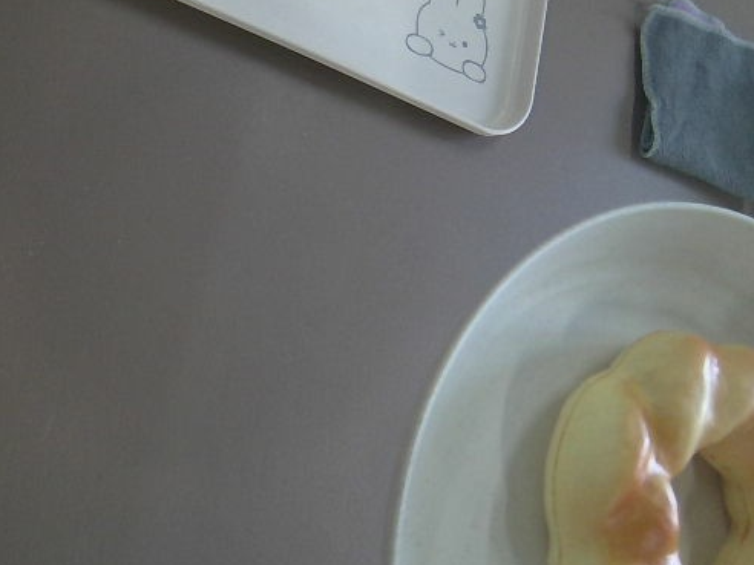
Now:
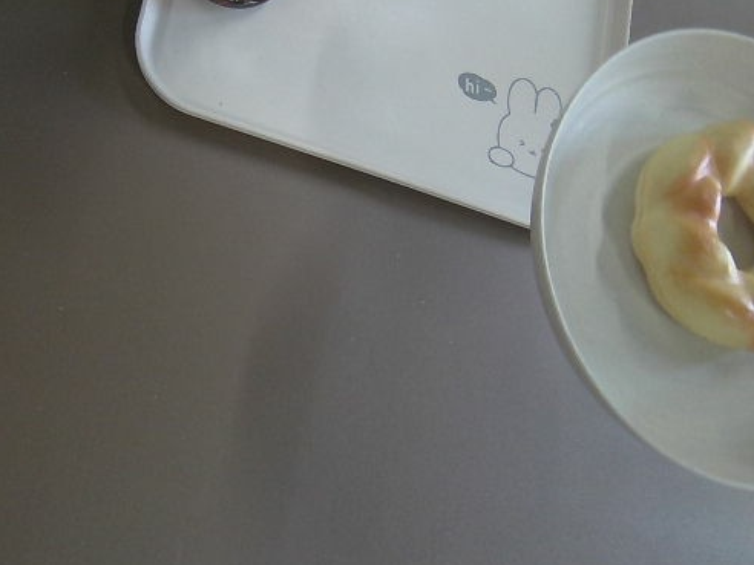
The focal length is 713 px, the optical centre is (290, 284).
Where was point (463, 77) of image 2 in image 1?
out of view
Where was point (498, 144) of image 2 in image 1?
[417, 32]
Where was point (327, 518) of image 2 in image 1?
[218, 394]
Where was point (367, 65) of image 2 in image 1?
out of view
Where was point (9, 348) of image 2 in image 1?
out of view
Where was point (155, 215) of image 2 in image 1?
[38, 61]
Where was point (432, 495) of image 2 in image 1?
[334, 380]
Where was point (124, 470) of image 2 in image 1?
out of view
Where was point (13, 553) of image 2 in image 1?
out of view
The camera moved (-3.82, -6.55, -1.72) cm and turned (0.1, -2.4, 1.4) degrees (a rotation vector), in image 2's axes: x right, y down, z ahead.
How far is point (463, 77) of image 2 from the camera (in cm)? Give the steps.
Same point in image 1: out of view, so can't triangulate
Estimated depth ≈ 43.0 cm
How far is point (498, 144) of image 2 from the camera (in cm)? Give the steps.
Same point in image 1: (417, 32)
Lens distortion: small
Corrected for the turn = (417, 32) rotated by (-0.1, 2.4, -1.4) degrees = (442, 28)
Disparity in y = 28 − 144 = -116 px
Pixels from centre = 28 − 284 = -256 px
Depth = (focal length × move down − pixels from centre × move ahead) / disparity = (713 × (-6.55) − (-256) × (-1.72)) / (-116) = (-4670.15 − 440.32) / (-116) = -5110.47 / (-116) = 44.1 cm
